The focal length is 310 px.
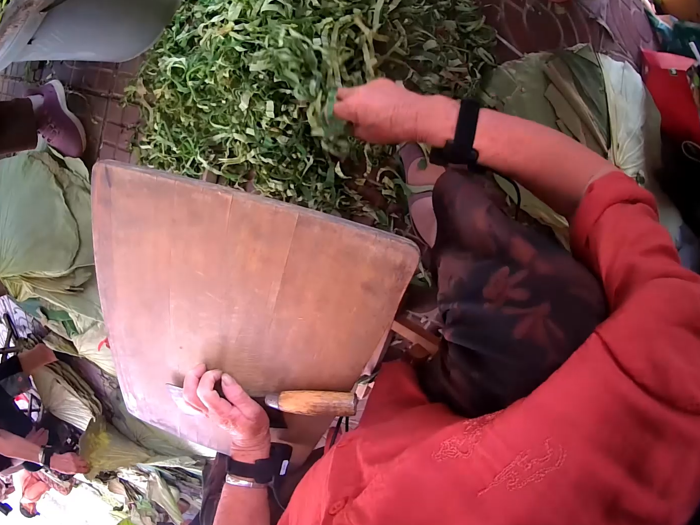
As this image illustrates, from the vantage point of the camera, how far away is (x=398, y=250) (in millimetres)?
262

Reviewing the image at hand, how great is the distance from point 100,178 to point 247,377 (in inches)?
10.90

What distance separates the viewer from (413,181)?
473 millimetres

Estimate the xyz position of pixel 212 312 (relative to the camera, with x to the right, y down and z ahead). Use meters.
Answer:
(-0.139, 0.053, 0.292)

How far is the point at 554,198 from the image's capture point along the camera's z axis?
253 mm

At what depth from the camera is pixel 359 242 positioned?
0.258 metres

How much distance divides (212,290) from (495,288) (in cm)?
24.5

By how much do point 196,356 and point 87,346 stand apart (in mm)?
609

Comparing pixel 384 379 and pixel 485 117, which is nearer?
pixel 485 117

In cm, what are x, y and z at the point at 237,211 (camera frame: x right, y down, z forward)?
(-9.3, -4.2, 24.3)

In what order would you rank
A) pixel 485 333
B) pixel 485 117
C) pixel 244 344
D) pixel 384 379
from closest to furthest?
pixel 485 333, pixel 485 117, pixel 244 344, pixel 384 379

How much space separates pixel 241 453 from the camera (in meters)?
0.318

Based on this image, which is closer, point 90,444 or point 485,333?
point 485,333

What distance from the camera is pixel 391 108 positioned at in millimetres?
294

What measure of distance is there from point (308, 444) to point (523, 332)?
38.0 cm

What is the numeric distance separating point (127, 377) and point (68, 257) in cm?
35.2

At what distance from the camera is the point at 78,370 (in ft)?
2.675

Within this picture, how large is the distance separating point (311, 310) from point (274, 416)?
0.635 feet

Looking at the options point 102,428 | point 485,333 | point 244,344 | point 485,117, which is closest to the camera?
point 485,333

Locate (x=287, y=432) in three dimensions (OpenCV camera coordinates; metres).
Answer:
(-0.080, 0.244, 0.391)

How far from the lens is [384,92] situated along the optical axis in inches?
11.79

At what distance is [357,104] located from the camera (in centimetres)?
30.2

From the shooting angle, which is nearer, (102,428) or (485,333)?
(485,333)
